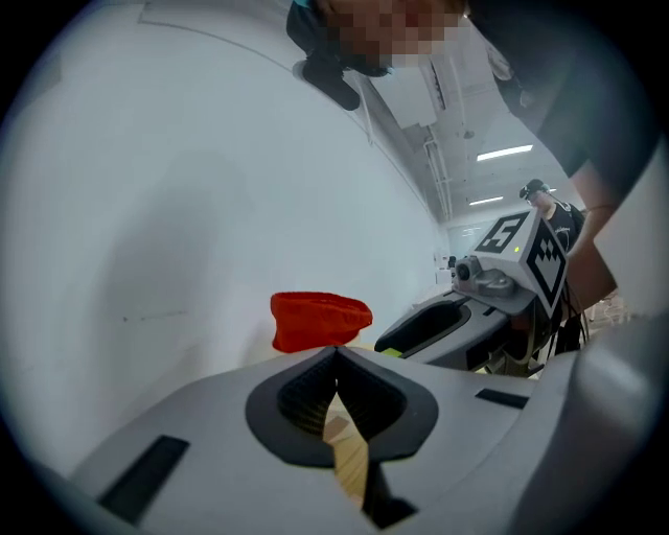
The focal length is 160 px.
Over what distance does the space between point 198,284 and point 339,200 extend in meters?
0.619

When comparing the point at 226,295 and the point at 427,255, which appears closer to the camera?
the point at 226,295

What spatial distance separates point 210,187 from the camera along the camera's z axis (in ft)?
1.005

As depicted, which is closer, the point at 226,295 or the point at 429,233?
the point at 226,295

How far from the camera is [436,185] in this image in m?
2.766

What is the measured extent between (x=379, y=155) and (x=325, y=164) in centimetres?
93.8

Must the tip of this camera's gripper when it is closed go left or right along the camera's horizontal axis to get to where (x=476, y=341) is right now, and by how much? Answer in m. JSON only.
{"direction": "right", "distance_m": 0.090}

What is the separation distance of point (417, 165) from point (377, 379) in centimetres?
367.4

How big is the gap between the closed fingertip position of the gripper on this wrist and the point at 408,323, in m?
0.083

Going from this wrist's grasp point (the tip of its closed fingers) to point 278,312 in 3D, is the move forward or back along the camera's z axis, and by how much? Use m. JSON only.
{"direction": "forward", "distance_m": 0.118}

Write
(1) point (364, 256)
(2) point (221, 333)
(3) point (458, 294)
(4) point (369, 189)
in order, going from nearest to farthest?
(3) point (458, 294)
(2) point (221, 333)
(1) point (364, 256)
(4) point (369, 189)

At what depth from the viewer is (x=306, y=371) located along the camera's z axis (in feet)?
0.239

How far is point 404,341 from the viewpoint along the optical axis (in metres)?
0.154

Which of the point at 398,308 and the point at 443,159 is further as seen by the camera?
the point at 443,159

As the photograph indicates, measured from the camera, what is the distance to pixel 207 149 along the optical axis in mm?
292

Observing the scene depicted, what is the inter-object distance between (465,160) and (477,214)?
274.3 centimetres

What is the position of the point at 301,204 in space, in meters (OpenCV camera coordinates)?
(-0.116, -0.221, 0.519)

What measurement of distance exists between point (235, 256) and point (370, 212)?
78.8cm

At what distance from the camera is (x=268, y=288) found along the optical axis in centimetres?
39.9

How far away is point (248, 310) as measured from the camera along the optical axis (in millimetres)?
352

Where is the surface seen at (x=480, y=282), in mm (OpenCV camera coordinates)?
(141, 14, 122)

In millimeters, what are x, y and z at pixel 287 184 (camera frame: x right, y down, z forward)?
(-158, -281, 482)

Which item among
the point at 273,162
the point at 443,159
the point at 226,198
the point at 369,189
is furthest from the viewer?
the point at 443,159

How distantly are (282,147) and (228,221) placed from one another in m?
0.351

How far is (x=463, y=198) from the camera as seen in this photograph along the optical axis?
3746 millimetres

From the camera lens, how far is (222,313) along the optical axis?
0.304m

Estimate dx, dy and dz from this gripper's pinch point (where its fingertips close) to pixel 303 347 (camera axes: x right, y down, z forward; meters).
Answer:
(-0.055, 0.065, 0.109)
